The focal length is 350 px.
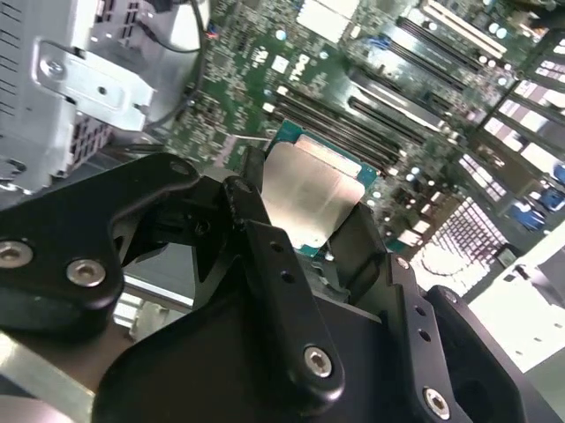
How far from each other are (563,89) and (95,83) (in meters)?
0.37

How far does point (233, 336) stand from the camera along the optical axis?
0.07 meters

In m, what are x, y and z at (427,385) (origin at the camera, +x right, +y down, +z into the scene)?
(0.029, 0.035, 0.070)

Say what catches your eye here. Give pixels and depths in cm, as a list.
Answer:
- cpu [304, 198]: 14.5 cm

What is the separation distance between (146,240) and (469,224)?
0.34 metres

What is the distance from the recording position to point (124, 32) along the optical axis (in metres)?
0.31

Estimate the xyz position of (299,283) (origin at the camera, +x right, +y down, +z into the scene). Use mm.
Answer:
(4, 16, 78)

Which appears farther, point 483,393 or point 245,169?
point 245,169

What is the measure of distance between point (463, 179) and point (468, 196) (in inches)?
0.79

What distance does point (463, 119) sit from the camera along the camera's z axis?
14.06 inches

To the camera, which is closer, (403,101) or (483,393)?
(483,393)

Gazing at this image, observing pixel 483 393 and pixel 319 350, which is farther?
pixel 483 393

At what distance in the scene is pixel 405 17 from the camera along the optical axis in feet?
1.01

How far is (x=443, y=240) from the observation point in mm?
373

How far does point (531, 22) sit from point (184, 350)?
0.38 meters

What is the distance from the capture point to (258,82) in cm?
34.5

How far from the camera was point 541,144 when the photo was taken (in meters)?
0.28

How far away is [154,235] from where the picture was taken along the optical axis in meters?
0.10
